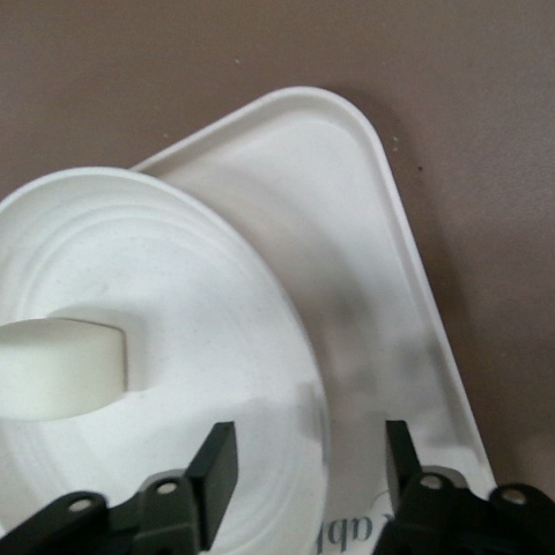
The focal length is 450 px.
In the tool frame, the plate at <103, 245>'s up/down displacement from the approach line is 7.0 centimetres up.
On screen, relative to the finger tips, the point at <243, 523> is lower.
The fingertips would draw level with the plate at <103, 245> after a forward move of 3.8 centimetres.
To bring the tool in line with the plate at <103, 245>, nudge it left.
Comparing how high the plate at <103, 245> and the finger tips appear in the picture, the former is higher.
